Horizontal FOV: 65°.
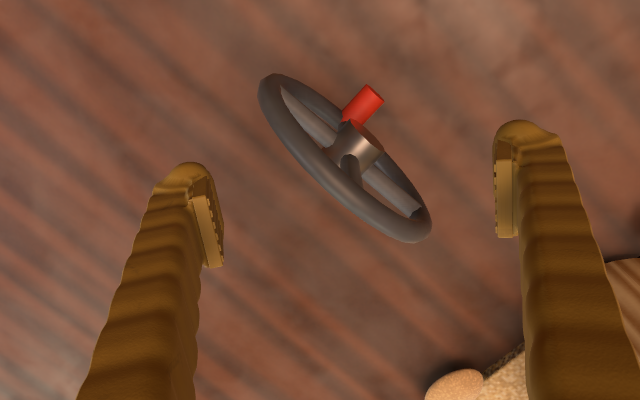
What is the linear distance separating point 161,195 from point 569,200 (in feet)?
0.51

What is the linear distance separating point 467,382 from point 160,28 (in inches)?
14.44

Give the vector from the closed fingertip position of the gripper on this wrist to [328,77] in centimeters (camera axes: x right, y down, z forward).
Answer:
(-0.9, -8.0, 12.5)

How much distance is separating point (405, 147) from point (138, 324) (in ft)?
0.93

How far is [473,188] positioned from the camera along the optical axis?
381 millimetres

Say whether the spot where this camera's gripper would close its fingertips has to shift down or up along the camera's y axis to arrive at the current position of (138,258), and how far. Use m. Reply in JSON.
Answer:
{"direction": "down", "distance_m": 0.026}

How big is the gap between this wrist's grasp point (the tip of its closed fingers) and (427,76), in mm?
156

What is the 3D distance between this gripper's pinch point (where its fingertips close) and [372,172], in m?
0.04

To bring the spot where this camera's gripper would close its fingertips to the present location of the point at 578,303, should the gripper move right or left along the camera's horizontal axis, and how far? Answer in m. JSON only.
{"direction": "right", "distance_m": 0.038}

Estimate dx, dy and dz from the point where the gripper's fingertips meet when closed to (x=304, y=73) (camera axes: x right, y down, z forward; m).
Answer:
(-0.026, -0.083, 0.125)

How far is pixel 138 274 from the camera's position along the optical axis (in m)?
0.15

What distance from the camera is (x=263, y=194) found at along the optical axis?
39.6 centimetres

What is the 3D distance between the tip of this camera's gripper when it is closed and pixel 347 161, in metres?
0.02

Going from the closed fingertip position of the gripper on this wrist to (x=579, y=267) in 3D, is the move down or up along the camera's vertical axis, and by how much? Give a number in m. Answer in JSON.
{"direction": "down", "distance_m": 0.023}

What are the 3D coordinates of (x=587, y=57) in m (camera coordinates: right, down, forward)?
(0.182, -0.097, 0.340)

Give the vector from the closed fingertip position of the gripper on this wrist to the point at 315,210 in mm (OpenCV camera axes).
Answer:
(-18, 16, 164)

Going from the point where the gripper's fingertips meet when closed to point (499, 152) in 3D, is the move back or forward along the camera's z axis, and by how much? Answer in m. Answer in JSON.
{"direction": "back", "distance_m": 0.040}

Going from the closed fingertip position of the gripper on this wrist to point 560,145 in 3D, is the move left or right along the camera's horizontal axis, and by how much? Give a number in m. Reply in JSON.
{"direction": "right", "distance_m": 0.081}

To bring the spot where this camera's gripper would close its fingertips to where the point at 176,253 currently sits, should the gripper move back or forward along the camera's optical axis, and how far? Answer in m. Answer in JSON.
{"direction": "back", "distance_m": 0.075}

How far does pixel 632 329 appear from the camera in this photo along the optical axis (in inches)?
12.51
